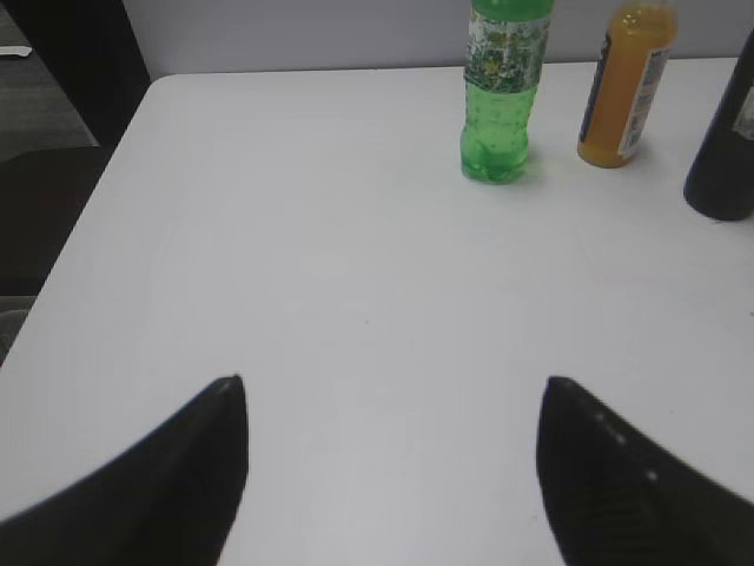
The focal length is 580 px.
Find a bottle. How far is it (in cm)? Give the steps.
Location: (509, 30)
Opposite edges: (466, 84), (535, 93)
Apparent size = √((535 − 466)² + (93 − 84)²) = 70 px
Physical size ≈ 5.6 cm
Depth = focal length × physical size ÷ apparent size = 580 × 5.6 ÷ 70 = 46.4 cm
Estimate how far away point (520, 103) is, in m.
0.475
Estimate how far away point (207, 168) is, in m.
0.566
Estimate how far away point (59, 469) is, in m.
0.361
